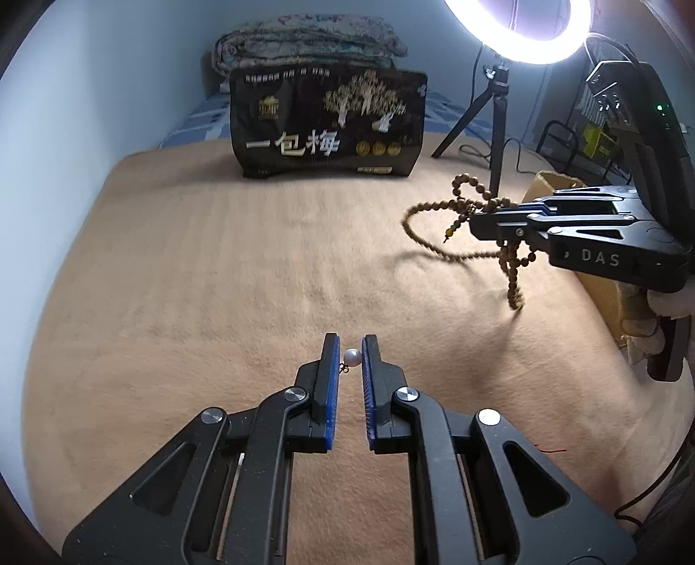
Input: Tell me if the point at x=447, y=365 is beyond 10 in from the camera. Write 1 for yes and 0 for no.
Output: 0
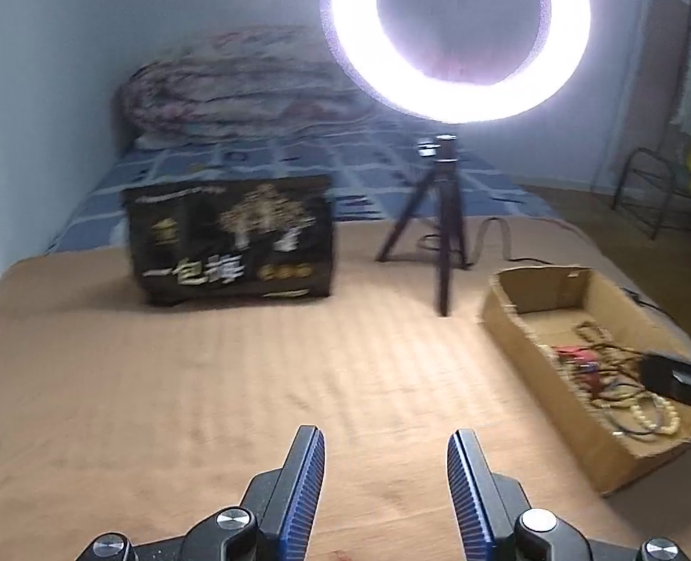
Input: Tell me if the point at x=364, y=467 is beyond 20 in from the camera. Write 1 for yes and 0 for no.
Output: 0
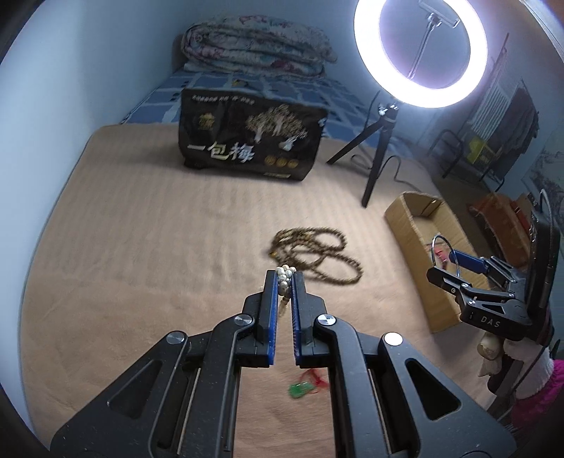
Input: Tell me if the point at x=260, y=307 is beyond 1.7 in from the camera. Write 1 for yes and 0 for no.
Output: 1
